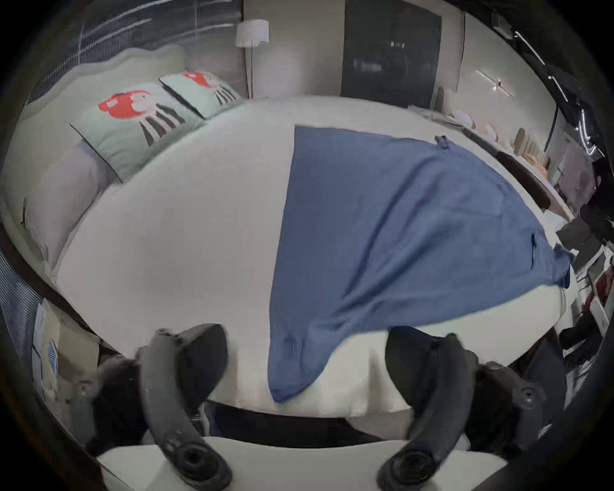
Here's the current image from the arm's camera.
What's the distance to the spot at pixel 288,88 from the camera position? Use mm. Roughly 1953 mm.
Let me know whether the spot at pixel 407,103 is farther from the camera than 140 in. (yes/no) No.
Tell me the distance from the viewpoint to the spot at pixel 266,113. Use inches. Roughly 22.1 in.
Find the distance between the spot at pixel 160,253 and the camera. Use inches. Roughly 6.7 in.
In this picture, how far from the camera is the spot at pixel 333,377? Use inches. Roughly 4.3 in.
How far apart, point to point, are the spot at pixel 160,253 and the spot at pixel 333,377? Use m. Roughly 0.221 m.
